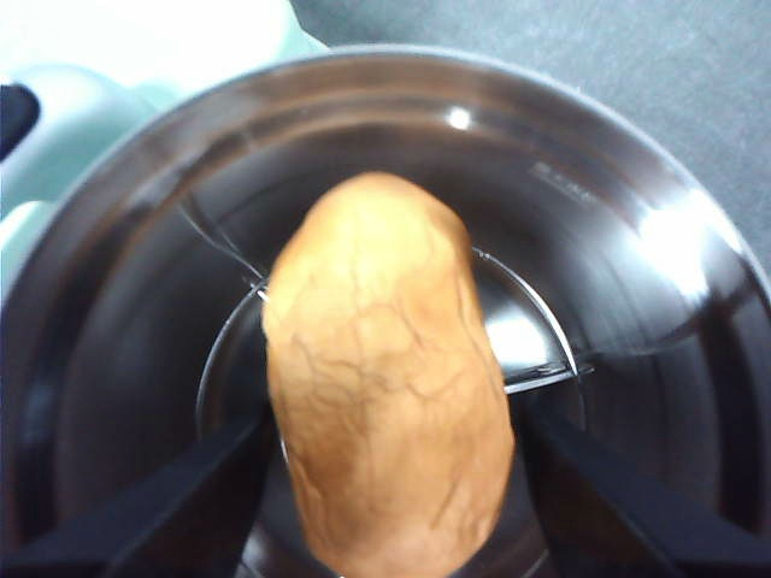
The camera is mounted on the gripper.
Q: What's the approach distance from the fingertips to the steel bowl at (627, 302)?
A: It's 1.0 cm.
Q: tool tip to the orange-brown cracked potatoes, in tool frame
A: It's 0.4 cm left, 2.6 cm up and 1.6 cm back.
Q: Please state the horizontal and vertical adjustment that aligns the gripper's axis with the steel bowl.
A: The move is 5.2 cm right and 2.4 cm up.
